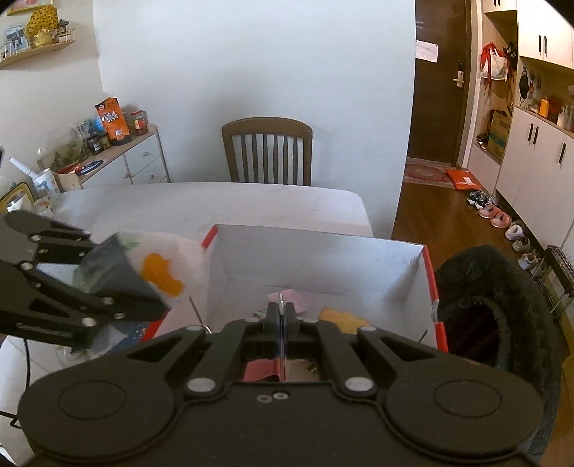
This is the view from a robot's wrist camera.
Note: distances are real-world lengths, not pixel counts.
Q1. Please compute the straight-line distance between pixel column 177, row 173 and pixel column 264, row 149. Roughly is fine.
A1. Approximately 2 ft.

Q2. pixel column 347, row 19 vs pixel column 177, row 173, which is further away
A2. Pixel column 177, row 173.

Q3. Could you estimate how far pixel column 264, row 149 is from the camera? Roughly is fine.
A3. Approximately 4 ft.

